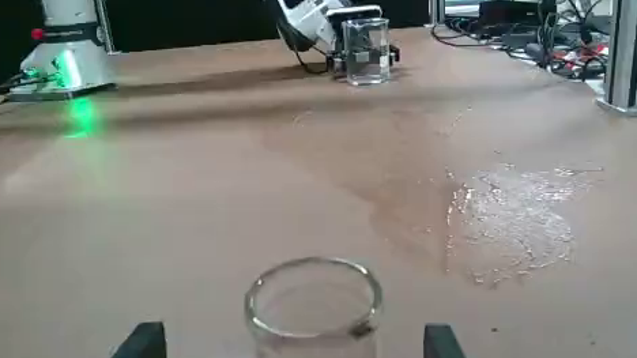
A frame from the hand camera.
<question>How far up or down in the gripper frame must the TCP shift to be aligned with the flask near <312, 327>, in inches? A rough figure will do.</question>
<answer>down by 3</answer>
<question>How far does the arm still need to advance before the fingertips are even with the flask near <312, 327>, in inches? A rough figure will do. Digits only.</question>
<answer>7</answer>
